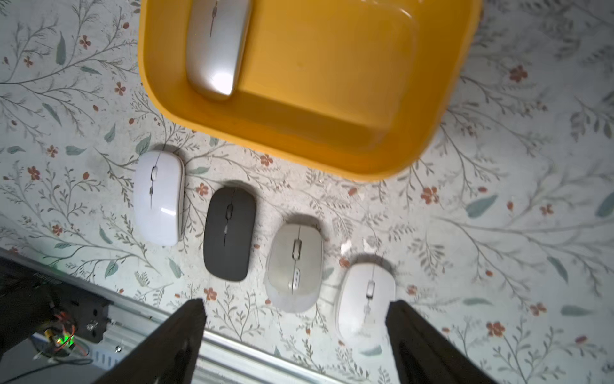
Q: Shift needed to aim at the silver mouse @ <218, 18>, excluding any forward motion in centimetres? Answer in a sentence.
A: Correction is 7.7 cm left and 13.1 cm up.
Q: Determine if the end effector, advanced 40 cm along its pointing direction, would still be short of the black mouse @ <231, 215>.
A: no
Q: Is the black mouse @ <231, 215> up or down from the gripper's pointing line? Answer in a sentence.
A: Go down.
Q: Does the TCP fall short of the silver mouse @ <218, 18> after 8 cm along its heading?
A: yes
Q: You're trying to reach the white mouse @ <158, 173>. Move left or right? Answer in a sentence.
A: I'd say left.
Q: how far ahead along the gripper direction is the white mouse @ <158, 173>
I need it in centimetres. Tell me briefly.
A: Approximately 16.5 cm.
